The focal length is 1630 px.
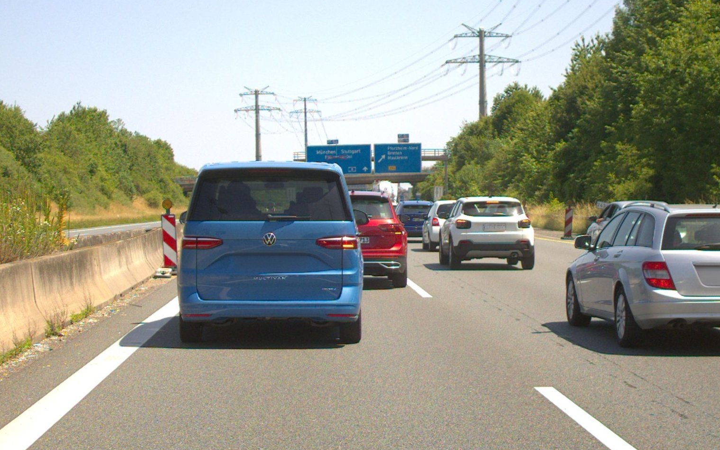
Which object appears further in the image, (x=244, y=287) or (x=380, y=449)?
(x=244, y=287)

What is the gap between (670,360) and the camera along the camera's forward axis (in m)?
15.3

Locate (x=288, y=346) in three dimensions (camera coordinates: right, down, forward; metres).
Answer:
(-0.72, 1.23, 16.46)

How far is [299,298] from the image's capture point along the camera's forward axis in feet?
52.5

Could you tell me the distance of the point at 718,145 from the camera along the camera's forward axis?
2421 inches

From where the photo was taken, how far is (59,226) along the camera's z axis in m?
19.5

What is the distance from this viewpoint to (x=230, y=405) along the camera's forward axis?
38.8 feet

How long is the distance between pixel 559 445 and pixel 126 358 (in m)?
6.15

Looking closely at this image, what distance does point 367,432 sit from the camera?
34.3 ft

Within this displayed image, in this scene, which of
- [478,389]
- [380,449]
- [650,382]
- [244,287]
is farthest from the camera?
[244,287]

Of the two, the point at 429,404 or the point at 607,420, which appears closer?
the point at 607,420

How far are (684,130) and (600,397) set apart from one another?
176 ft

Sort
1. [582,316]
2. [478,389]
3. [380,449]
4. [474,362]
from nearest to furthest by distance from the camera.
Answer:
1. [380,449]
2. [478,389]
3. [474,362]
4. [582,316]

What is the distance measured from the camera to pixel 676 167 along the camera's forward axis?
6927 centimetres

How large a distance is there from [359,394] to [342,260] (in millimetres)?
3649

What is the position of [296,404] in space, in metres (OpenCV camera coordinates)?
(-0.46, 1.30, 11.82)

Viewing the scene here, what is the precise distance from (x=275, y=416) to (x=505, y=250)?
894 inches

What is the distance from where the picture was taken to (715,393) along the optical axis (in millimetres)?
12706

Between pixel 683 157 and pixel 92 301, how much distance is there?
1989 inches

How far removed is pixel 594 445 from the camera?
32.8ft

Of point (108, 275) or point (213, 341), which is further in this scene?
point (108, 275)

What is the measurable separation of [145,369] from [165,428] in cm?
365

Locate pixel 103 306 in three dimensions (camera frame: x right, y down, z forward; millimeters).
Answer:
(-3206, 1011, 20243)
